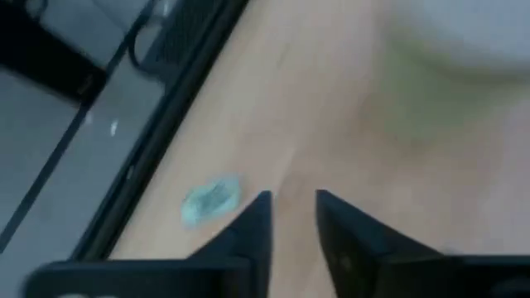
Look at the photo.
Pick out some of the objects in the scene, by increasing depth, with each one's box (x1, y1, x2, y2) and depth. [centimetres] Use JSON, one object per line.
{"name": "pale green container", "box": [373, 0, 530, 142], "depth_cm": 21.6}
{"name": "light green eraser", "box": [181, 175, 241, 227], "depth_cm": 22.3}

